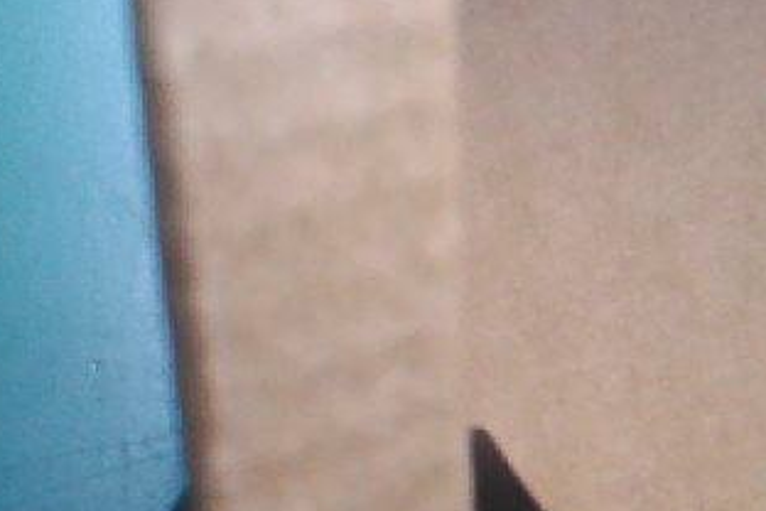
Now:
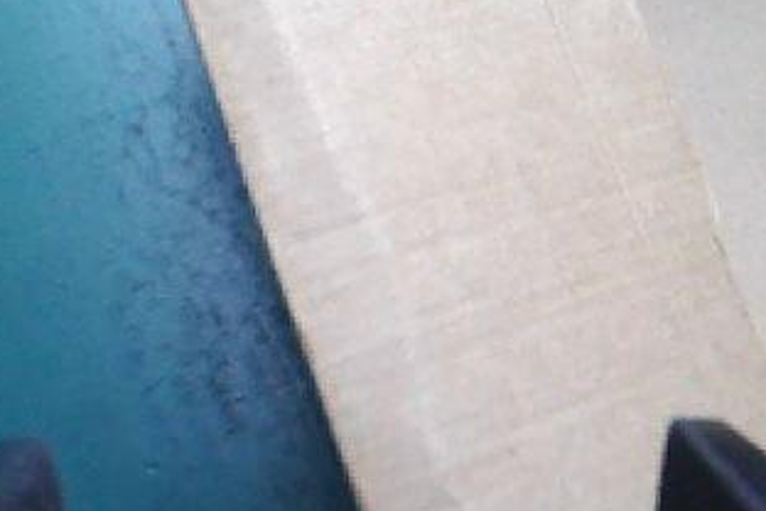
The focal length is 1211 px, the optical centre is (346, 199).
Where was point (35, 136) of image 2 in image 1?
[96, 439]
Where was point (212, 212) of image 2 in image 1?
out of view
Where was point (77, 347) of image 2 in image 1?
out of view
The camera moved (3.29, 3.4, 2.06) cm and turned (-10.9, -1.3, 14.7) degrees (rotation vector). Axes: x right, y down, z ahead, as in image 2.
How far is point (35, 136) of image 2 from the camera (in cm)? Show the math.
Same point in image 1: (96, 439)
Lens distortion: small
Without the rotation = (96, 439) rotated by (10.9, 1.3, -14.7) degrees = (168, 258)
Parallax in x = 168 - 35 = 133 px
Pixels from centre = 168 - 346 = -178 px
Depth = (focal length * move right - pixels from centre * move ahead) / parallax = (1211 * 3.29 - (-178) * 2.06) / 133 = (3984.19 - (-366.68)) / 133 = 4350.87 / 133 = 32.7 cm
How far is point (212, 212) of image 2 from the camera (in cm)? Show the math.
Same point in image 1: out of view, so can't triangulate
Depth ~ 32.8 cm
